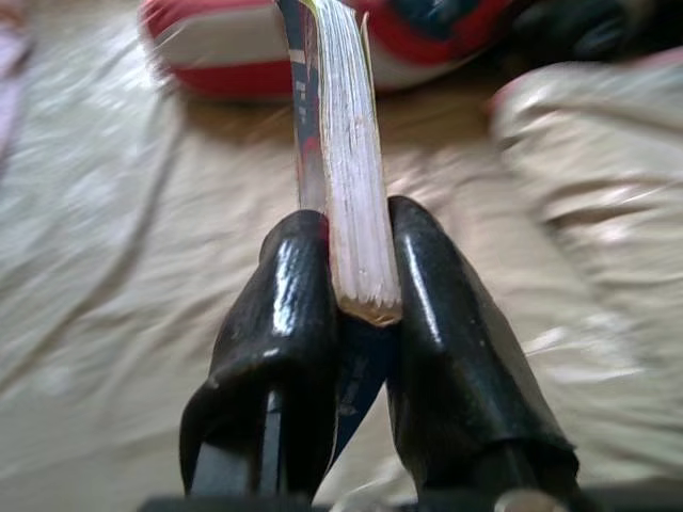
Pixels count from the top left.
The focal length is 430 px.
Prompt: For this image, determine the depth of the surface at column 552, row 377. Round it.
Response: 41 centimeters

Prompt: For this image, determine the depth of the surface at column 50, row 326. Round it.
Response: 48 centimeters

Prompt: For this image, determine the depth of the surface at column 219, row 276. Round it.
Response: 52 centimeters

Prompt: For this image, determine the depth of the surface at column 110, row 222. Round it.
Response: 58 centimeters

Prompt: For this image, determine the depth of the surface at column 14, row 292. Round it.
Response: 51 centimeters

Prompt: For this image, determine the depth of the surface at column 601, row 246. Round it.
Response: 46 centimeters

